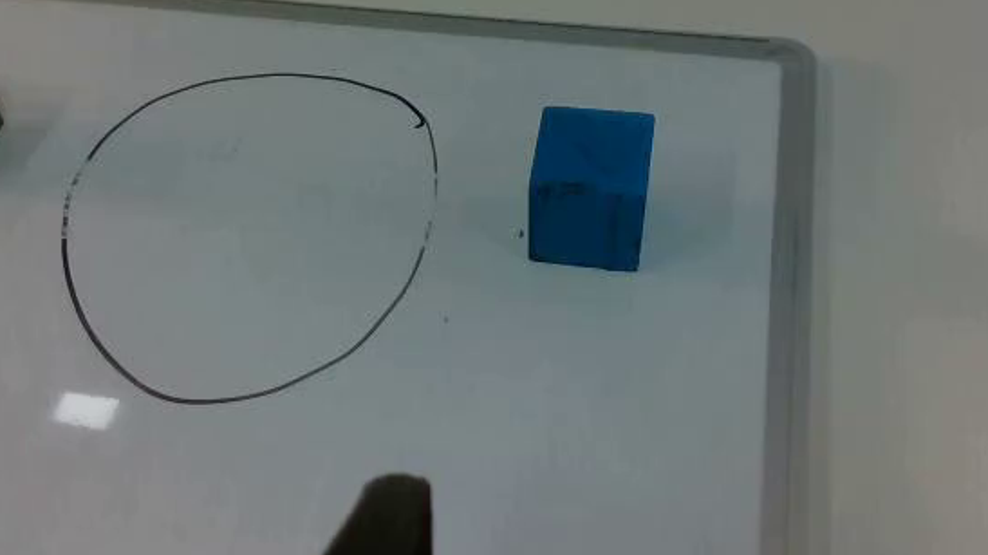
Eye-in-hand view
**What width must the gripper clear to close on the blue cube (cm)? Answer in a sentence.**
Side to side, the width of the blue cube is about 4.6 cm.

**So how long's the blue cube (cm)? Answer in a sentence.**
A ruler laid along the blue cube would read about 6.6 cm.

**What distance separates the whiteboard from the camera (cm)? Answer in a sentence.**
Seen from the camera, the whiteboard lies at a depth of 43.0 cm.

